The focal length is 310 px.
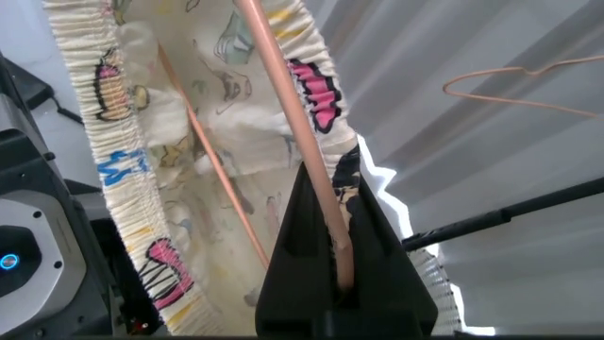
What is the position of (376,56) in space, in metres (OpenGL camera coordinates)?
(0.310, 0.454, -1.242)

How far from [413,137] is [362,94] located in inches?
12.32

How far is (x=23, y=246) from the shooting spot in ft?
1.06

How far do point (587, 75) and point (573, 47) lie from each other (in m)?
0.07

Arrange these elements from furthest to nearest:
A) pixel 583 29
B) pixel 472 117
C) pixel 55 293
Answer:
1. pixel 472 117
2. pixel 583 29
3. pixel 55 293

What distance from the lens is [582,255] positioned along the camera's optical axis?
2.739 feet

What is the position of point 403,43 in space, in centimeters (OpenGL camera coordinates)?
(37.9, 45.2, -111.2)

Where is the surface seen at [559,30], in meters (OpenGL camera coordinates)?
(0.610, 0.321, -0.710)

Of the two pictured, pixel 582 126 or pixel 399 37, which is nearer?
pixel 582 126

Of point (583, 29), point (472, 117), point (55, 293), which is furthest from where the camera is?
point (472, 117)

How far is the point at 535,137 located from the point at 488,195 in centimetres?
24.9

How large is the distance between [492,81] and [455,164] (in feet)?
0.99

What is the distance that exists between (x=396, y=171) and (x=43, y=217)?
124.5 cm

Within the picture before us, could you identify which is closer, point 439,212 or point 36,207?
point 36,207

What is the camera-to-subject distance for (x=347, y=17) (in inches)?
50.96

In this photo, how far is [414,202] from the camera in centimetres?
130.4

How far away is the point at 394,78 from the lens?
1201 millimetres

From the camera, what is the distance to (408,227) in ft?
4.36

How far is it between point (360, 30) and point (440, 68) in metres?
0.41

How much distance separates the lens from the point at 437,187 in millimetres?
1163

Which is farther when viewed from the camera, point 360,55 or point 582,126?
point 360,55

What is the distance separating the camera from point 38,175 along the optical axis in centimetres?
35.7

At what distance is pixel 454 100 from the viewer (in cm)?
101.1
